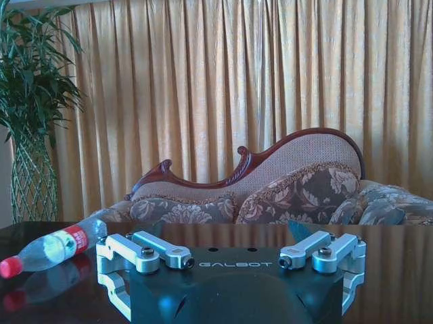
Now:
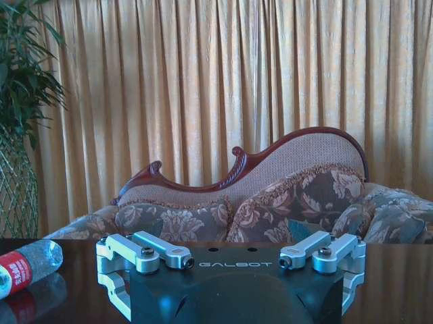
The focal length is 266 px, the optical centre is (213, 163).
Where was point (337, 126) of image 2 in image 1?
[337, 127]
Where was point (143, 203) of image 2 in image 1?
[155, 198]
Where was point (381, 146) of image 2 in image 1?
[379, 146]
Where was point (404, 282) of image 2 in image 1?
[368, 248]
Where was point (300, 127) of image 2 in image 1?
[302, 127]
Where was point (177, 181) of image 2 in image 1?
[186, 179]
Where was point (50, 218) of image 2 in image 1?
[66, 213]
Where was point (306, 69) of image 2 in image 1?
[308, 73]
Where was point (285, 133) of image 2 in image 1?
[287, 134]
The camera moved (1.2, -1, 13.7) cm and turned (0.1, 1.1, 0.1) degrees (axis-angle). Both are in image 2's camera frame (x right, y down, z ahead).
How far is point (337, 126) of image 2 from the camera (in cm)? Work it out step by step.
Match in image 1: (337, 127)
Lens distortion: small
Without the rotation = (337, 127) rotated by (-0.1, -1.1, -0.1) degrees = (331, 128)
Parallax in x = 331 − 337 = -6 px, too small to triangulate
Depth by eye ≈ 217.0 cm
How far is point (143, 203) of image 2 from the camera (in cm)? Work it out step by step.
Match in image 1: (155, 198)
Lens distortion: small
Without the rotation = (155, 198) rotated by (-0.1, -1.1, -0.1) degrees = (150, 199)
Parallax in x = 150 − 143 = 7 px, too small to triangulate
Depth by eye ≈ 160.4 cm
